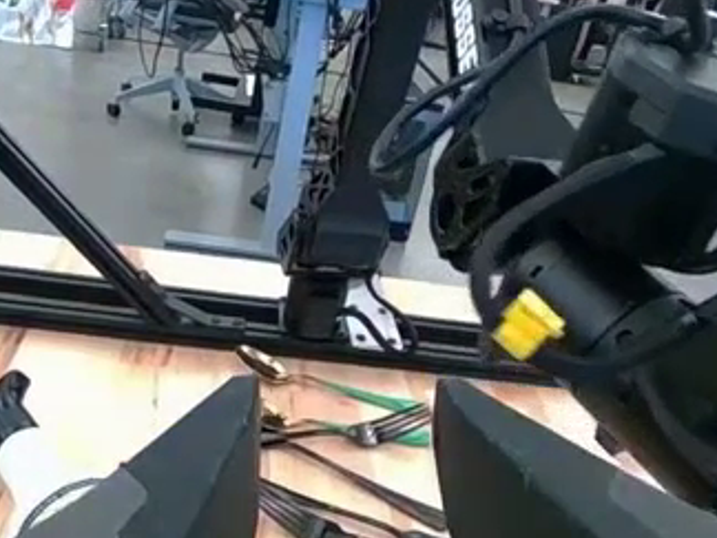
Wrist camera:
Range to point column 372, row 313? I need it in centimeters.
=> 69.8
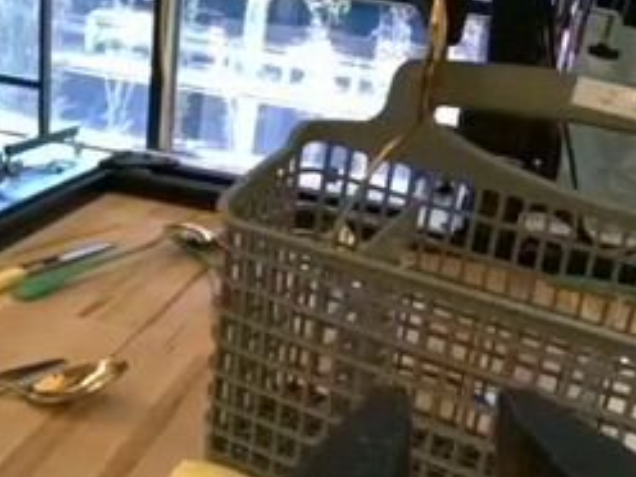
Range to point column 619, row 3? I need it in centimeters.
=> 104.1
